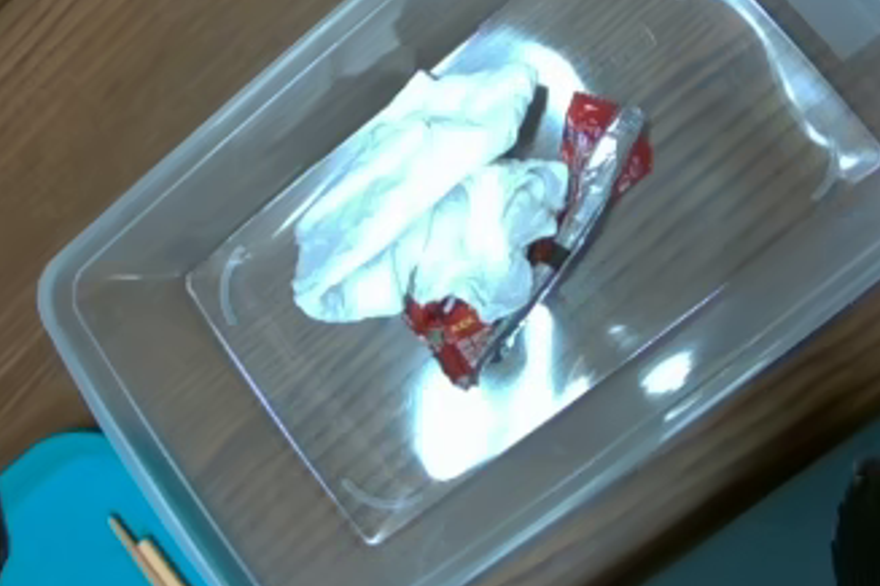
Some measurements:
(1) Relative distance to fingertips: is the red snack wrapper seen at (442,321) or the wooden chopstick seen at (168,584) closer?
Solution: red snack wrapper
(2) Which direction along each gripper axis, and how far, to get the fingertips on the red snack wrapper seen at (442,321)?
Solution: right: 0.010 m, down: 0.137 m, forward: 0.242 m
